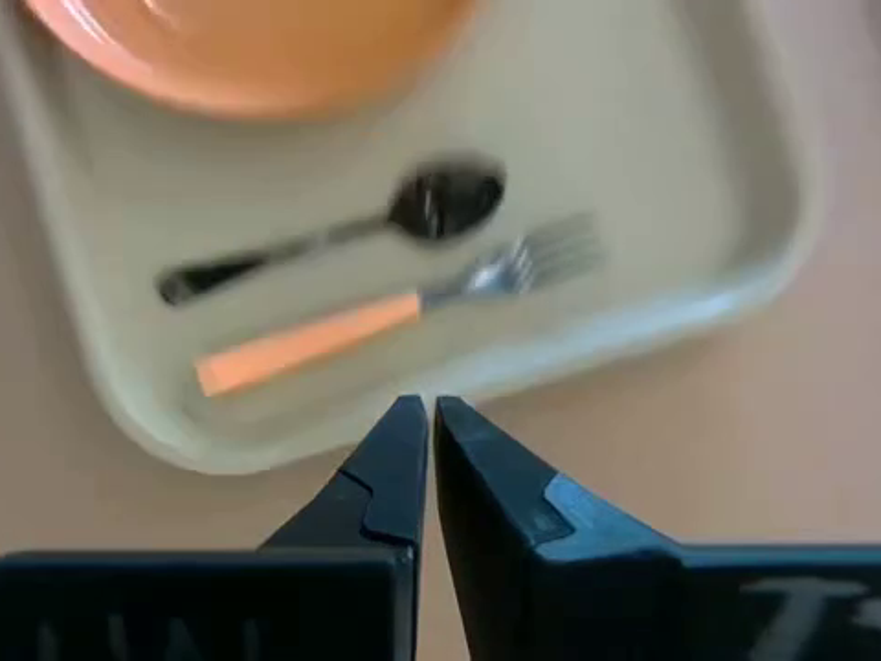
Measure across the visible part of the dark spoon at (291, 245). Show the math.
True size ~ 18.0 cm
Edge pixels: (159, 285), (503, 182)
Apparent size = sqrt((503 - 159)**2 + (285 - 182)**2) = 359 px
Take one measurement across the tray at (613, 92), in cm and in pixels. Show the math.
True size ~ 38.0 cm
Edge pixels: (51, 238), (811, 235)
Apparent size = sqrt((811 - 51)**2 + (238 - 235)**2) = 760 px
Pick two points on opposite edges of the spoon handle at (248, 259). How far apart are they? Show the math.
True size ~ 10.2 cm
Edge pixels: (161, 292), (353, 220)
Apparent size = sqrt((353 - 161)**2 + (292 - 220)**2) = 205 px
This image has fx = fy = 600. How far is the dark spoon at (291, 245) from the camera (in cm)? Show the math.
Depth = focal length * true size / apparent size = 600 * 18.0 / 359 = 30.1 cm
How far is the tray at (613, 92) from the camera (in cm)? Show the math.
Depth = focal length * true size / apparent size = 600 * 38.0 / 760 = 30.0 cm
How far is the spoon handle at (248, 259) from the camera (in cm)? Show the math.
Depth = focal length * true size / apparent size = 600 * 10.2 / 205 = 29.9 cm
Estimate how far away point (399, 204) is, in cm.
29.7
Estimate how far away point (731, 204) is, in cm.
30.5
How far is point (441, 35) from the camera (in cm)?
27.9
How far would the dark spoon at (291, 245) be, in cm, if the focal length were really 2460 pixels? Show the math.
Depth = focal length * true size / apparent size = 2460 * 18.0 / 359 = 123.3 cm
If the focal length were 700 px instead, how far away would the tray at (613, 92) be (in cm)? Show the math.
Depth = focal length * true size / apparent size = 700 * 38.0 / 760 = 35.0 cm
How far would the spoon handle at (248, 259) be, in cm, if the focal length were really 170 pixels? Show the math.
Depth = focal length * true size / apparent size = 170 * 10.2 / 205 = 8.5 cm
